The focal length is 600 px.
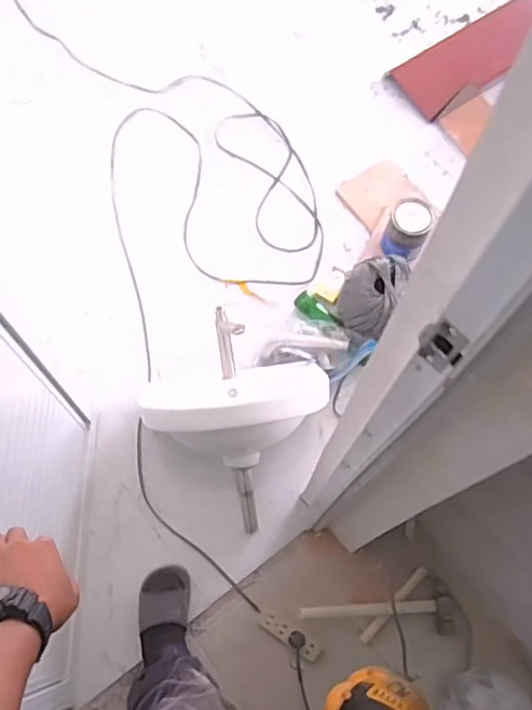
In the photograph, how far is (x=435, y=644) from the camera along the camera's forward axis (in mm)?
1227

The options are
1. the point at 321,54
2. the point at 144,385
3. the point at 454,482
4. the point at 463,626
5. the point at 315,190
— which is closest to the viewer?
the point at 454,482

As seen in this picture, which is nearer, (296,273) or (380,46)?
(296,273)

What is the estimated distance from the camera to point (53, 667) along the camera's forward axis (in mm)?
1118

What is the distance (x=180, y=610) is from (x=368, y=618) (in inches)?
15.74

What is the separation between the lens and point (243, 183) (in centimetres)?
169.9

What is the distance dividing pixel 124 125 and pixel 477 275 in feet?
5.333

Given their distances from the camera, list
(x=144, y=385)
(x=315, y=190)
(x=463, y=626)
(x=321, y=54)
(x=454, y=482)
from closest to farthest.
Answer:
(x=454, y=482) < (x=463, y=626) < (x=144, y=385) < (x=315, y=190) < (x=321, y=54)

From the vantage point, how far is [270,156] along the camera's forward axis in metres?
1.723

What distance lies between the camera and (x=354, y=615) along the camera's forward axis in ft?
4.124

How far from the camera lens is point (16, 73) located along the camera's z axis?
1.808 meters

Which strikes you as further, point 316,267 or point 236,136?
point 236,136

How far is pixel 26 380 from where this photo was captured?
0.964 meters

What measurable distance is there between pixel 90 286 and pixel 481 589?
1.160 m

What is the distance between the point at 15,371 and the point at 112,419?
0.489m

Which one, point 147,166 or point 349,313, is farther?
point 147,166

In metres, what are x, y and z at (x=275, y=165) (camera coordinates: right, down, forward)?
(0.023, -0.515, 1.718)

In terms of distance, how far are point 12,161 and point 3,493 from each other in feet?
3.717

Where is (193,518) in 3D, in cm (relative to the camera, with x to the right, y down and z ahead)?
(-16.6, 37.4, 134.8)

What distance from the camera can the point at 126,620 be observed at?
124.4 centimetres

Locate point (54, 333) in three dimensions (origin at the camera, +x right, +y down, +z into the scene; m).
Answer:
(-0.515, -0.050, 1.456)

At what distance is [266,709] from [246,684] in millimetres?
61

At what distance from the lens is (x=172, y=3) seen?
197.6cm
